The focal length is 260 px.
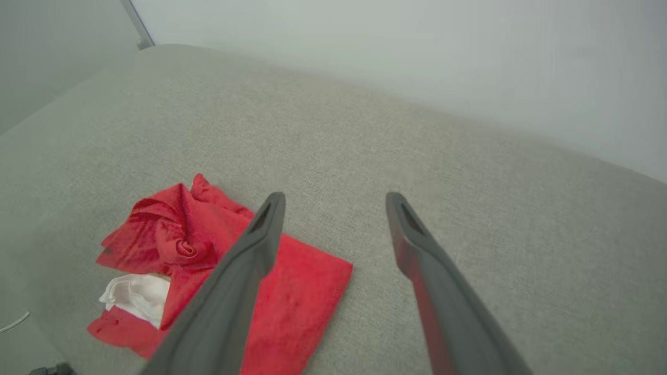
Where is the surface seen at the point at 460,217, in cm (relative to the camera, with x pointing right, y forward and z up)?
(14.2, 27.7, -3.5)

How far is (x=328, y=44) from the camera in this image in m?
0.605

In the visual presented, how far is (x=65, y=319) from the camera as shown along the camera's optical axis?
0.249 metres

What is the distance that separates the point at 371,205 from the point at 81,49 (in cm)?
109.9

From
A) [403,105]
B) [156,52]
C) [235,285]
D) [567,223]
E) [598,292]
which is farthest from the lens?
[156,52]

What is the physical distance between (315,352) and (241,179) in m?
0.209

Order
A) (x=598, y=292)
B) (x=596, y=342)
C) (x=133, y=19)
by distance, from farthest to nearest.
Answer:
(x=133, y=19)
(x=598, y=292)
(x=596, y=342)

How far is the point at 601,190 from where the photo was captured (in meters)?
0.303

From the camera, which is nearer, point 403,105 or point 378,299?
point 378,299

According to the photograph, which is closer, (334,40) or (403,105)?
(403,105)

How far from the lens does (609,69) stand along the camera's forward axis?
38.8cm

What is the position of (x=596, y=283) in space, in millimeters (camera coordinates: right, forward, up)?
(261, 235, -96)

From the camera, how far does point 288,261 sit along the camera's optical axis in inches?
9.54

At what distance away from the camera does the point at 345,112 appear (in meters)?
0.400

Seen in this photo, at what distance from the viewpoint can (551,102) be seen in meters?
0.465

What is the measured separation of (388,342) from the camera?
21.4 cm

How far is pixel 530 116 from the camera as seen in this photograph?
0.501 m

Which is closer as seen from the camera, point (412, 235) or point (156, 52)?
point (412, 235)

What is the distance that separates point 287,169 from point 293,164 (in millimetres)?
11

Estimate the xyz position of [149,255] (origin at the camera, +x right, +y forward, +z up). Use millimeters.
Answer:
(-177, 244, -69)

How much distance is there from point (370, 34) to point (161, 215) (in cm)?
52.7

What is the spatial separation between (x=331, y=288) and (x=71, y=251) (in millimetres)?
313

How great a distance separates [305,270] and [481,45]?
1.660 ft
